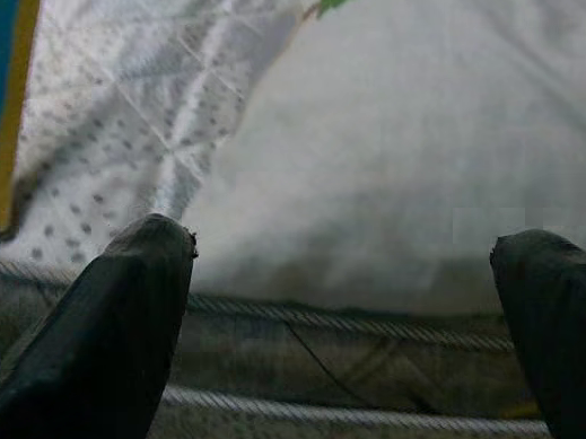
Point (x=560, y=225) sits 203mm from the camera.
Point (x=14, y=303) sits 266mm from the camera.
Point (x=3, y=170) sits 293mm from the camera.
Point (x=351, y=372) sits 278mm from the camera.
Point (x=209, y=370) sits 282mm from the camera.
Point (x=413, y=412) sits 296mm from the camera.
